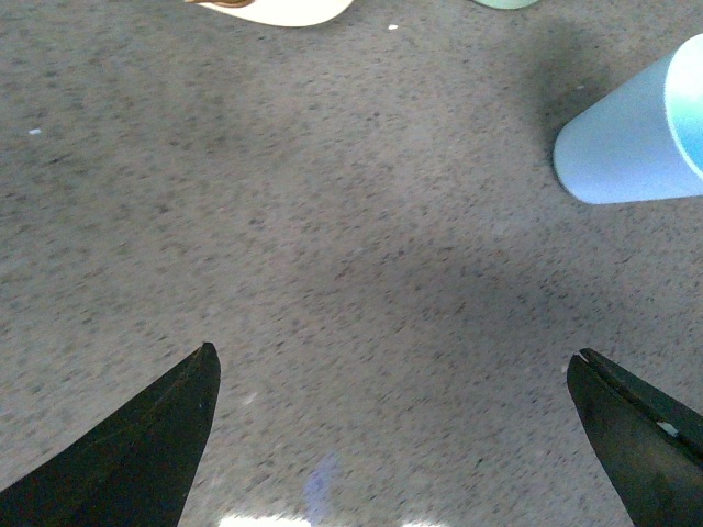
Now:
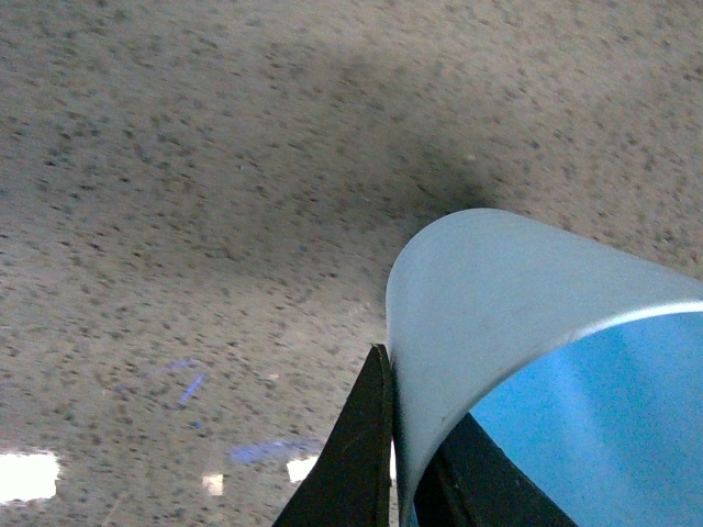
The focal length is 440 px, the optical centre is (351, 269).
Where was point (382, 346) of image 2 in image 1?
on the gripper
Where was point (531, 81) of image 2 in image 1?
out of view
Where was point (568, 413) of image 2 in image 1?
out of view
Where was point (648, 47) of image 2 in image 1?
out of view
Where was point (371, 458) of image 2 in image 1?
on the gripper
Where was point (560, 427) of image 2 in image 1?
out of view
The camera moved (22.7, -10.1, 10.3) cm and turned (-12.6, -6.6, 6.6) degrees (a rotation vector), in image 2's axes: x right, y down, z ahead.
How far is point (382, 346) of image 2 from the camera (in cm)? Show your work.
In image 1: it moves with the camera, so can't triangulate
Depth ≈ 9.8 cm
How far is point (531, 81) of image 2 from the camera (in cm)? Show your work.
In image 1: out of view, so can't triangulate
Depth ≈ 15.6 cm
